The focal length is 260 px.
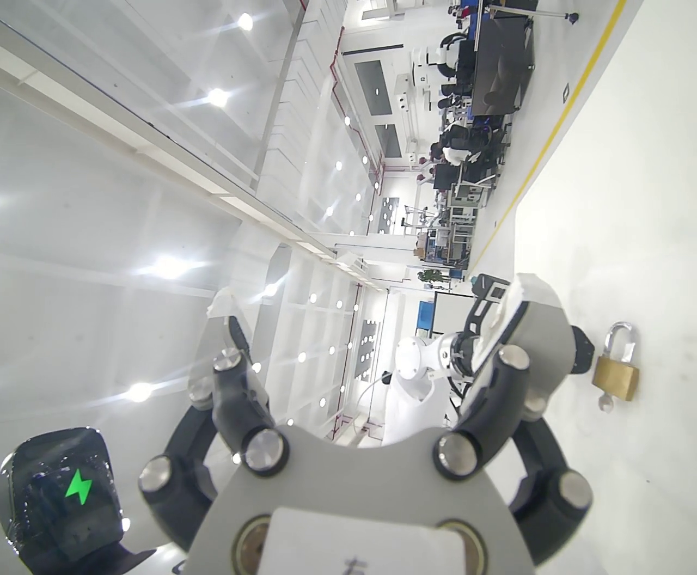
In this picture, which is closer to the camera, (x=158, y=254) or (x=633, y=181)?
(x=633, y=181)

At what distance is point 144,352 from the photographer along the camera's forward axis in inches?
100.00

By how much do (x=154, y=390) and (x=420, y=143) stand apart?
21.718ft

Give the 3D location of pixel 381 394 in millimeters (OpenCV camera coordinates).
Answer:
(632, 2742, 5807)

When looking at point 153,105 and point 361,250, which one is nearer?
point 153,105

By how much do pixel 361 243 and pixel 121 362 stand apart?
165.23 inches

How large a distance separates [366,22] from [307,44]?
1.298 m

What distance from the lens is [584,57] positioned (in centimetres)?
163.8

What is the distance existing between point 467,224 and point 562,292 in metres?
5.095

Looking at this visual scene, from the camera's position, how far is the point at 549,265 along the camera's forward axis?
18.93 inches

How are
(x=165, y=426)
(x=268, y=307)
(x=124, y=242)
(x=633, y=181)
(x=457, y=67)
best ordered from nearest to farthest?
(x=633, y=181), (x=124, y=242), (x=165, y=426), (x=457, y=67), (x=268, y=307)

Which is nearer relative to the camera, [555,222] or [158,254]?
[555,222]

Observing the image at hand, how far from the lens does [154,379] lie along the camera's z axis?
264.6cm

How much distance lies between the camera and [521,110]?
3.281 m

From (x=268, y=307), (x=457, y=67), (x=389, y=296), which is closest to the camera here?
(x=457, y=67)

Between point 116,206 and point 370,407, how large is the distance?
18.541ft

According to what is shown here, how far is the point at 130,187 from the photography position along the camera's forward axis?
233.7 cm

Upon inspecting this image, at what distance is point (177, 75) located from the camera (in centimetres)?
257.0

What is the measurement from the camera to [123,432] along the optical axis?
2365 millimetres

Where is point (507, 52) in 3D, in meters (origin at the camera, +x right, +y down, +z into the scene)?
(1.676, -2.410, 2.740)

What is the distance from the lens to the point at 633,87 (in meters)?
0.266

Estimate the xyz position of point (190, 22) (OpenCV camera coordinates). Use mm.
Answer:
(-1765, -2679, 2576)

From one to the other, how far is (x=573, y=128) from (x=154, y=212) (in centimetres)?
323.3
